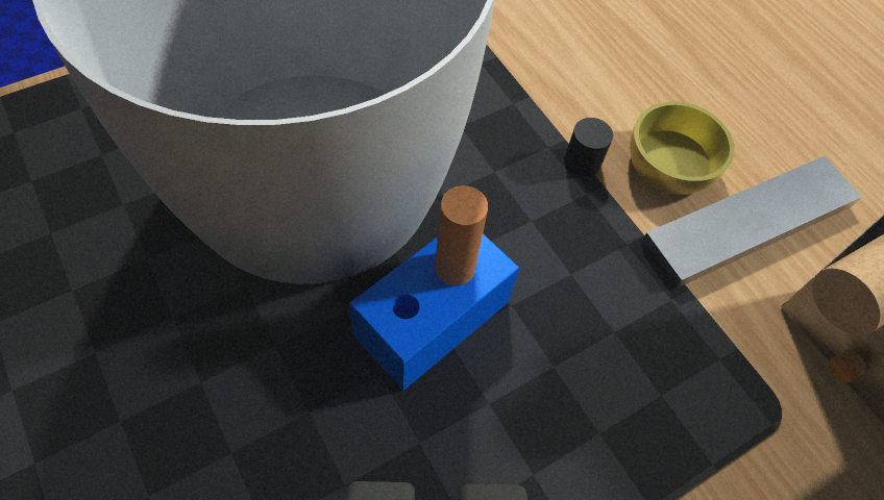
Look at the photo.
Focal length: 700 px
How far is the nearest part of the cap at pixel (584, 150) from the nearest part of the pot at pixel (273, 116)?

71 millimeters

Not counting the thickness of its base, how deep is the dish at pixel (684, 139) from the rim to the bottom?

19 millimeters

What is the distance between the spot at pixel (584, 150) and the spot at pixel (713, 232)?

83 millimeters

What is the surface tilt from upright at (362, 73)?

13°

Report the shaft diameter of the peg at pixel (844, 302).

30 millimeters

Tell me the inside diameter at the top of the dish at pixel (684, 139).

52 millimeters

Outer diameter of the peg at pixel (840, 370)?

13 millimeters

